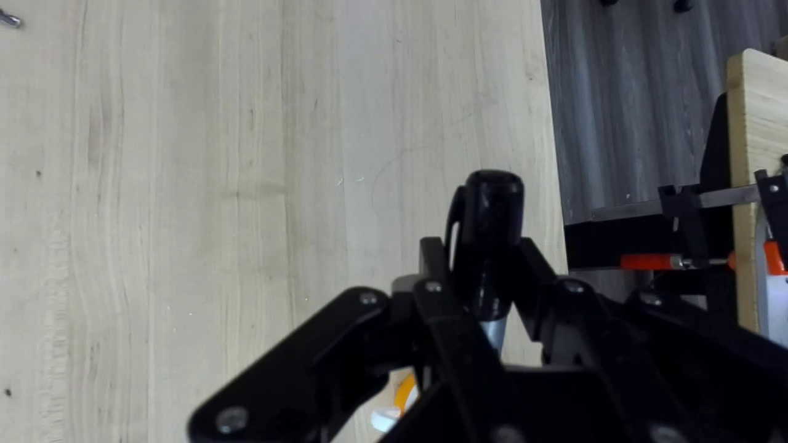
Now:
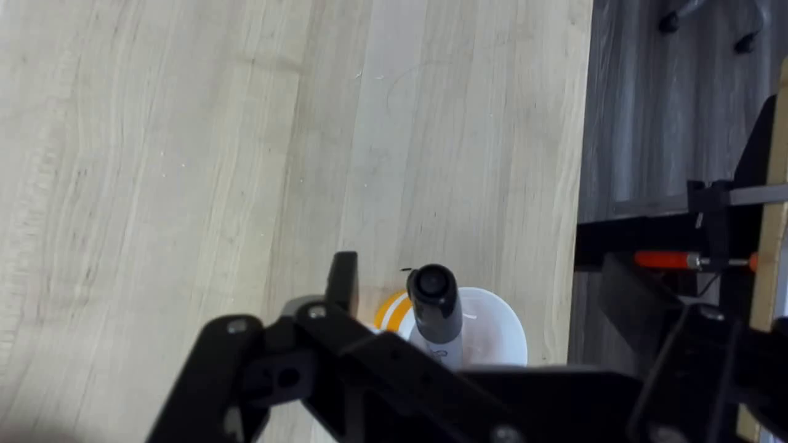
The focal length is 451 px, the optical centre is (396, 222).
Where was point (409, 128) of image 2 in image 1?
[397, 222]
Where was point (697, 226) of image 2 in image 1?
[674, 229]
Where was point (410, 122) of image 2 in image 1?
[397, 215]
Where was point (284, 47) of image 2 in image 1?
[265, 172]
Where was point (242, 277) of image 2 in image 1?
hidden
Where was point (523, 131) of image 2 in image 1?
hidden
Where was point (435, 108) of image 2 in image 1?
[418, 195]
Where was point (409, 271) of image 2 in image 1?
hidden
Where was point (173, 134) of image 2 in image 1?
[175, 286]
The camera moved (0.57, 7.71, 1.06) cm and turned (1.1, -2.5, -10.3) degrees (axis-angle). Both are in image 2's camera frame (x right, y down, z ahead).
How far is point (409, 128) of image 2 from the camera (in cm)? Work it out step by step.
In image 1: (397, 222)
Lens distortion: small
With the camera's turn undone = (397, 222) rotated by (-1.1, 2.5, 10.3) degrees = (416, 233)
Shift in y = 233 - 128 = 105 px
Pixels from centre = 233 - 222 = 11 px
Depth = (focal length * move down - pixels from centre * move ahead) / shift = (451 * 7.71 - 11 * 1.06) / 105 = (3477.21 - 11.66) / 105 = 3465.55 / 105 = 33.0 cm
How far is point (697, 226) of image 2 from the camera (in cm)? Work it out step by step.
In image 1: (674, 229)
Lens distortion: small
With the camera's turn undone = (674, 229) rotated by (-1.1, 2.5, 10.3) degrees = (696, 291)
Shift in y = 291 - 226 = 65 px
Pixels from centre = 291 - 222 = 69 px
Depth = (focal length * move down - pixels from centre * move ahead) / shift = (451 * 7.71 - 69 * 1.06) / 65 = (3477.21 - 73.14) / 65 = 3404.07 / 65 = 52.4 cm
